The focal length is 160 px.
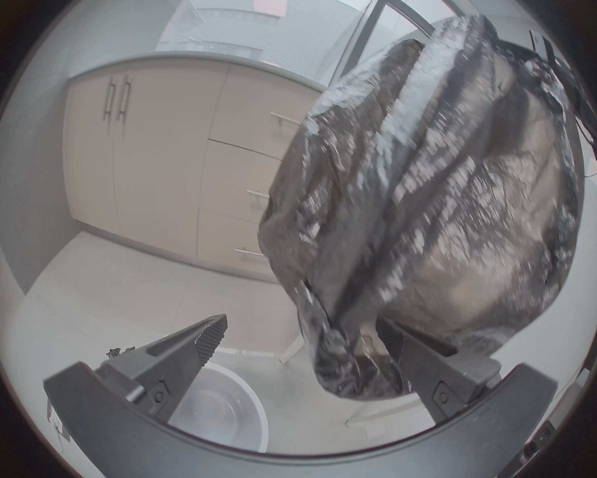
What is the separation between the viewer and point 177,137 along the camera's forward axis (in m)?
0.35

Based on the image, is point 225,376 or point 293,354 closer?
point 225,376

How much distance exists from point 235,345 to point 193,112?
0.74 meters

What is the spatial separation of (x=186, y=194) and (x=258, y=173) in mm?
249

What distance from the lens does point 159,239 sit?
0.51m

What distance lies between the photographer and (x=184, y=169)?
15.80 inches

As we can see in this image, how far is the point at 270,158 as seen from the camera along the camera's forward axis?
1.412 ft

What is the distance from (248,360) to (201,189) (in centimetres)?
58.1

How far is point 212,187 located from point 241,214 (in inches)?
5.01

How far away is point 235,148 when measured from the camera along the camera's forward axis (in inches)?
15.70

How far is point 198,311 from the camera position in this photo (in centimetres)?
51.6

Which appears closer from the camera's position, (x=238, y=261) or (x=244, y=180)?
(x=244, y=180)

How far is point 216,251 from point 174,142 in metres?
0.40

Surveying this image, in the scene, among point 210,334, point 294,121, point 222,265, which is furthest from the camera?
point 222,265

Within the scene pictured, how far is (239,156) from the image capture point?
1.356ft

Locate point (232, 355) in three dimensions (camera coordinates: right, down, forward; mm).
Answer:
(-220, 386, 443)

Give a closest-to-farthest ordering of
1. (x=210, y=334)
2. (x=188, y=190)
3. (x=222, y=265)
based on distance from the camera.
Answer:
(x=210, y=334), (x=188, y=190), (x=222, y=265)

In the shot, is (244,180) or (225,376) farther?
(244,180)

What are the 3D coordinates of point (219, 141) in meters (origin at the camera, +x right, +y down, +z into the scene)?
(-0.220, -0.275, 0.380)

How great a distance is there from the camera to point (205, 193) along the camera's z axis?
45.6 centimetres

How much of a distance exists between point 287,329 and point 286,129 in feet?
2.31

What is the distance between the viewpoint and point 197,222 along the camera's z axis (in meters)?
0.51

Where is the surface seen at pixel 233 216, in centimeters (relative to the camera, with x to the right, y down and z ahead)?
(-21.8, -7.9, 51.4)
